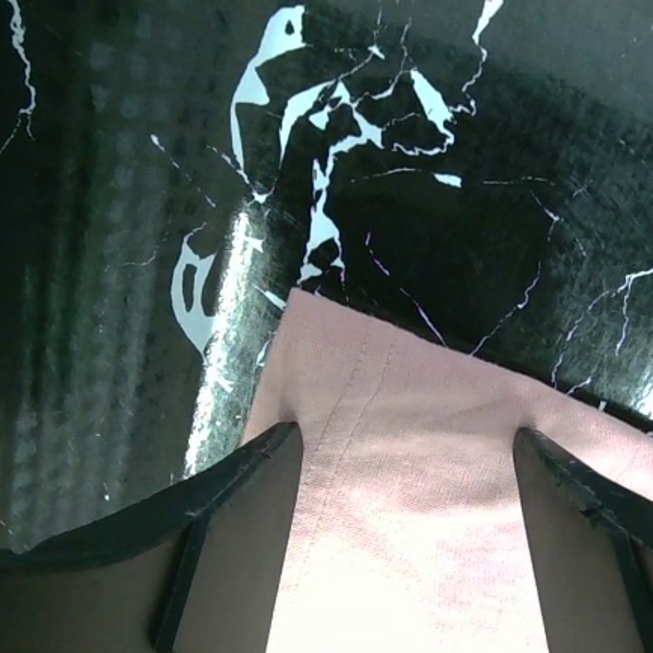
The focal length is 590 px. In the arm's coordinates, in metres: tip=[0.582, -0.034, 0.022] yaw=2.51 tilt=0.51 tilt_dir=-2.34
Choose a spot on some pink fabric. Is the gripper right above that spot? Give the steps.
Pink fabric: pixel (406, 611)
Where the gripper would land: (405, 435)
Error right in the picture ~ 0.000 m
Error up in the picture ~ -0.058 m
Picture right, in the arm's axes = (cos(yaw), sin(yaw)) = (cos(2.51), sin(2.51)) = (-0.807, 0.590)
Picture up, in the arm's axes = (-sin(yaw), cos(yaw)) = (-0.590, -0.807)
Move = error right * picture right + error up * picture up = 0.000 * (-0.807, 0.590) + (-0.058) * (-0.590, -0.807) = (0.034, 0.047) m
Goal = tip + move = (0.582, -0.034) + (0.034, 0.047) = (0.616, 0.013) m
Distance to move = sqrt(0.034**2 + 0.047**2) = 0.058 m
Lined up (within 0.02 m)? 0.058 >= 0.02, so no
